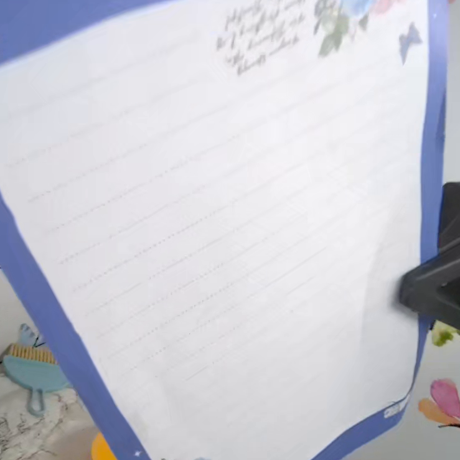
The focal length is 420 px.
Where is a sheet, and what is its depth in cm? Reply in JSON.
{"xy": [173, 108], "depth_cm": 11.5}
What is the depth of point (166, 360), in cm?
14.8
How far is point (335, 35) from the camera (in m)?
0.13
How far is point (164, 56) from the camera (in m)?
0.11
